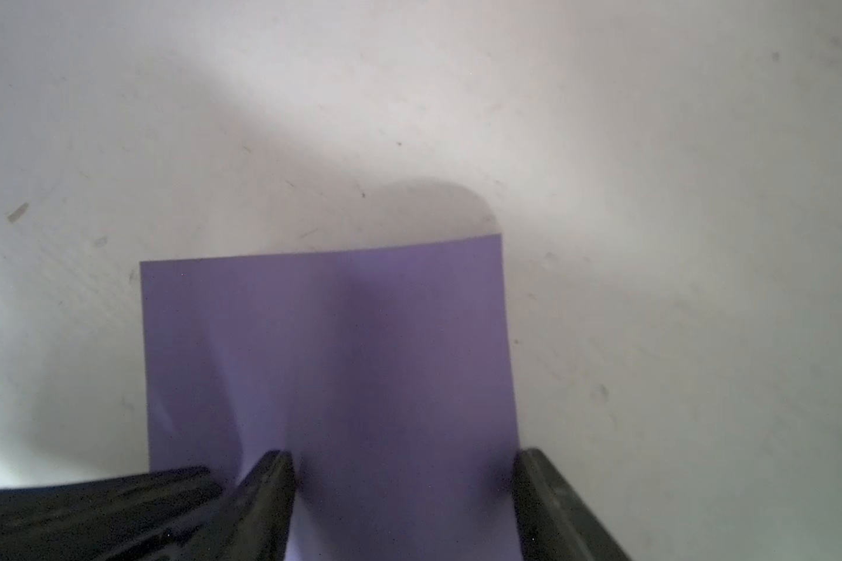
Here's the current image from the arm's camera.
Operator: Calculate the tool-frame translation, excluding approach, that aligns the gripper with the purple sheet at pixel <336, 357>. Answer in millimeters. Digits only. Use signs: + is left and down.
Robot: (15, -27)
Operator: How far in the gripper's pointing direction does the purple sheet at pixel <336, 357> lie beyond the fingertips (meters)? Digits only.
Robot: 0.006
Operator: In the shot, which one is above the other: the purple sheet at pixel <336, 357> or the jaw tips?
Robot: the purple sheet at pixel <336, 357>
